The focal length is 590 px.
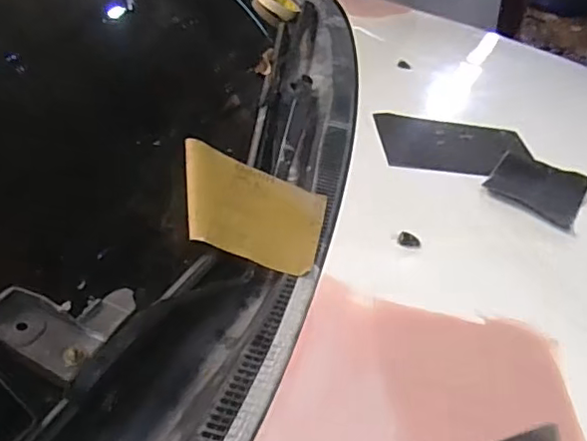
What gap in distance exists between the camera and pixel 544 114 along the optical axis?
3.806 feet

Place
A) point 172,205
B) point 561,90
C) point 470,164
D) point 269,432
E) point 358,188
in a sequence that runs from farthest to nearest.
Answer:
point 561,90 → point 470,164 → point 358,188 → point 172,205 → point 269,432

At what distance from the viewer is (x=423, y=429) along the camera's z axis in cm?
48.8

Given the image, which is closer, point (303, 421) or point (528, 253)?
point (303, 421)

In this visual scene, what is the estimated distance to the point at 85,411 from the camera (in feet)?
1.502

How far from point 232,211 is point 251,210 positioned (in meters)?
0.024

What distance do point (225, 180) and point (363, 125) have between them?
0.908 feet

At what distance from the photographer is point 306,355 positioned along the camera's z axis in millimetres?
530

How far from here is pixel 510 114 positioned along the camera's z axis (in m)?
1.167

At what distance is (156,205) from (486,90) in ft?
2.819

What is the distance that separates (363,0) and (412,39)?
0.758ft

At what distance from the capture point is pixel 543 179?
0.813 m

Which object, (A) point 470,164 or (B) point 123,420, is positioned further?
(A) point 470,164

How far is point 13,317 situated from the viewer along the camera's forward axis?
1.554 ft

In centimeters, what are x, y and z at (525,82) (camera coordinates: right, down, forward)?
(49.3, -29.3, 127.1)

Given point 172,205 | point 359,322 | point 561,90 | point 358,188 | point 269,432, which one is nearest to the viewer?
point 269,432

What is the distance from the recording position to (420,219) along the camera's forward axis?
70.0cm

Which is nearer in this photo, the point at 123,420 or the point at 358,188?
the point at 123,420

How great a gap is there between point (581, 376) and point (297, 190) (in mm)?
356

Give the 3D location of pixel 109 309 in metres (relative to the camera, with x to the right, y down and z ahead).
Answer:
(-0.159, 0.077, 0.505)

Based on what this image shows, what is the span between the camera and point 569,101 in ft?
3.916

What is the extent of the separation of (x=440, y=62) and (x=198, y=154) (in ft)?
2.556

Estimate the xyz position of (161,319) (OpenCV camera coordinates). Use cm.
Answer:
(-12.1, 9.1, 54.0)
